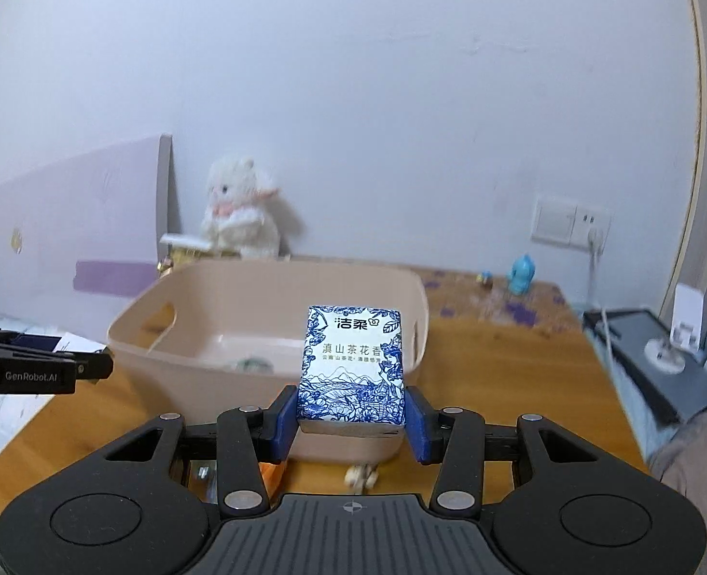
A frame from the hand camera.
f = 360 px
Is the camera closer to the blue-patterned tissue pack at [351, 366] than to pixel [466, 387]? Yes or no? -> Yes
Calculate the distance from pixel [642, 346] to the blue-patterned tissue pack at [351, 366]. No need to be exact. Say it as you would aloud. -> Sixty-eight centimetres
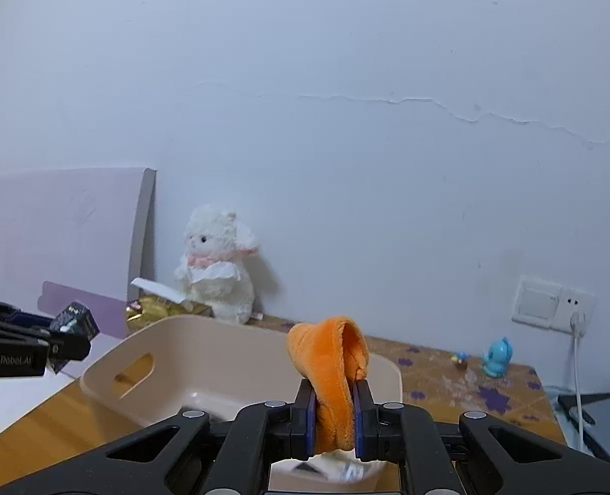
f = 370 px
Is the camera closer to the dark box at [75, 323] than to the tablet at [604, 421]? Yes or no? -> Yes
Calculate the distance from the dark box at [75, 323] to pixel [262, 160]. No need to be exact. Say it as you would aloud. -> Fifty-five centimetres
